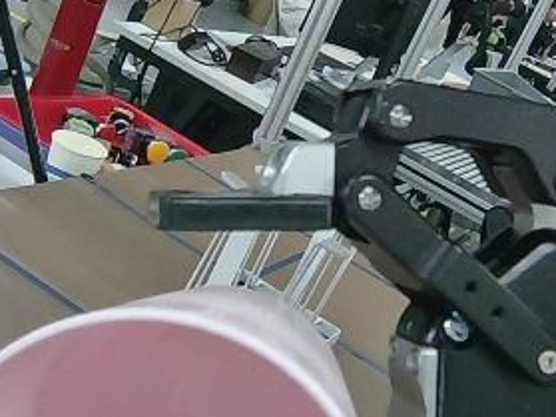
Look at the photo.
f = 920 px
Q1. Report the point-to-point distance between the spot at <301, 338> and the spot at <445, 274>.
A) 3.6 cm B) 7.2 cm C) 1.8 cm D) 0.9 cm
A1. A)

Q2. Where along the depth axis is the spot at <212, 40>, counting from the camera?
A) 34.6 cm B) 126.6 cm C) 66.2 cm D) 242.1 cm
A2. D)

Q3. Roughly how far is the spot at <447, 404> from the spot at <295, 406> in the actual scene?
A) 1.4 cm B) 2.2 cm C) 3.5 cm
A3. C)

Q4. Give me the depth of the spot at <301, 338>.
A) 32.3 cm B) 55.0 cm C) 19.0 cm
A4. C)

